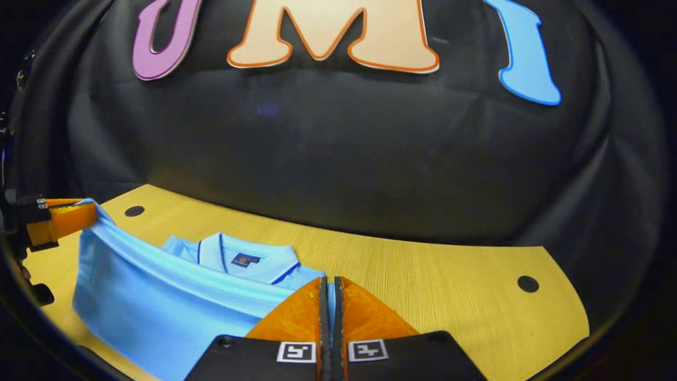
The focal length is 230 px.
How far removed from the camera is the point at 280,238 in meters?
0.42

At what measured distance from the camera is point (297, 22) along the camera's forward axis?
0.904ft

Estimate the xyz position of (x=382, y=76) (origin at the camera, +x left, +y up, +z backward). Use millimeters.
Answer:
(-72, 202, -310)

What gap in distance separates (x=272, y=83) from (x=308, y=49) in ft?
0.30

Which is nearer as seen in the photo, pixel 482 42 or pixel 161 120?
pixel 482 42

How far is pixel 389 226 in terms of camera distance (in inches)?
17.10

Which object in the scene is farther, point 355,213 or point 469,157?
point 355,213

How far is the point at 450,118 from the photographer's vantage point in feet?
1.05

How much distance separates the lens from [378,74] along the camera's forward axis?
1.015 feet

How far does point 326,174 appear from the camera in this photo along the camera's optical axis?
0.40 meters

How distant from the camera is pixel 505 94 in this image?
0.28m

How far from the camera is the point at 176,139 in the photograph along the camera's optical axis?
1.308 feet

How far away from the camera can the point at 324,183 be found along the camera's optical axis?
40.9cm

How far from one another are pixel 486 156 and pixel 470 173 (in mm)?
48

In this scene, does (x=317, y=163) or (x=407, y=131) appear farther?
(x=317, y=163)

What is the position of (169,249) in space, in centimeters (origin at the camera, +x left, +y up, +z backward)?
(29.6, -12.4, -30.4)

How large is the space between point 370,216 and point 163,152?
1.662 ft

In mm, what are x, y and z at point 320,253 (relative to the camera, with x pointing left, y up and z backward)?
(31, -126, -379)

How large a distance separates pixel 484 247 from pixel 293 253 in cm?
39.5

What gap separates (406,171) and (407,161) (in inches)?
0.79

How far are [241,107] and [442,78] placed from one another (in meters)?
0.35
